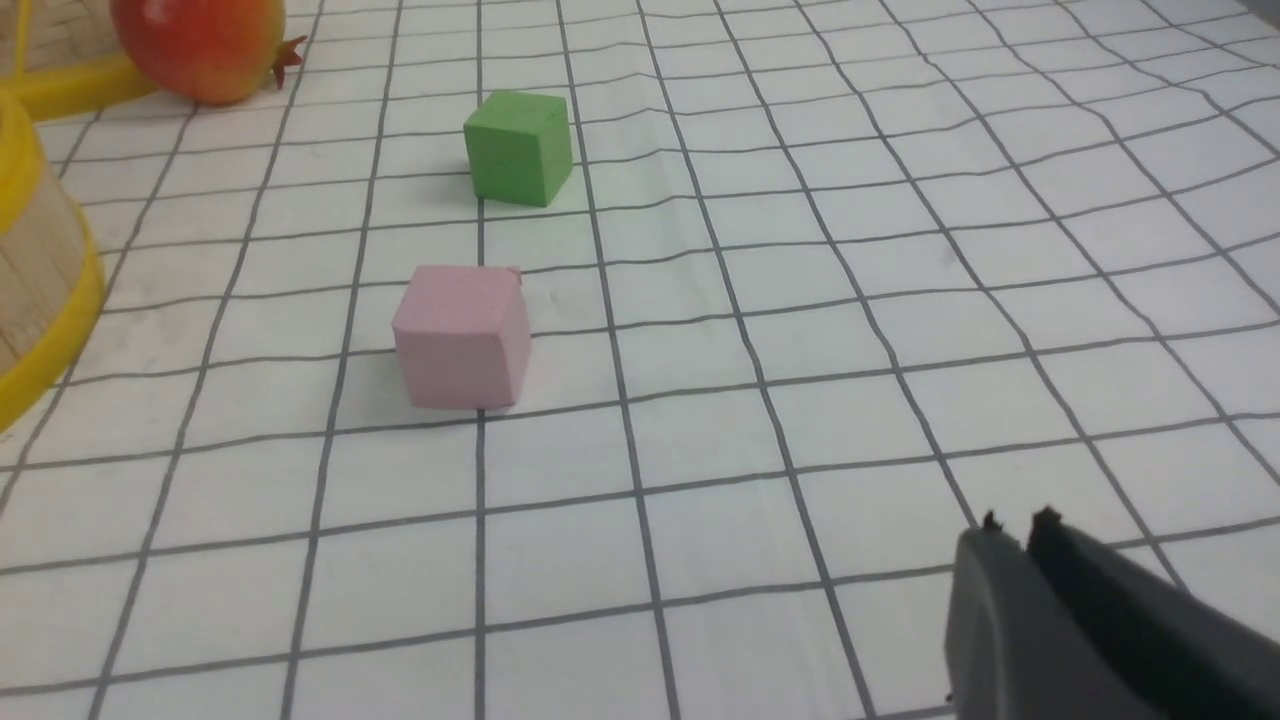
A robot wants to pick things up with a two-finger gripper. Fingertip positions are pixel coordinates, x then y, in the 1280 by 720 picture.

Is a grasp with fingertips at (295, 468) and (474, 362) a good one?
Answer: No

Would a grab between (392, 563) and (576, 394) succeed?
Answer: No

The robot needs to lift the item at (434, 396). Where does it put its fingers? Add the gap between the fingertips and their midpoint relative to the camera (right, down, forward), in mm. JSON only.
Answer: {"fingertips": [[386, 356], [557, 358]], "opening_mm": 60, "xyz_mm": [-65, -7, 314]}

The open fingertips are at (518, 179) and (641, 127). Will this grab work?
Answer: No

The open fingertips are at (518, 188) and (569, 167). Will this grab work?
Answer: No

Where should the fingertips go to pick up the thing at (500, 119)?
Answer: [[442, 176], [599, 170]]

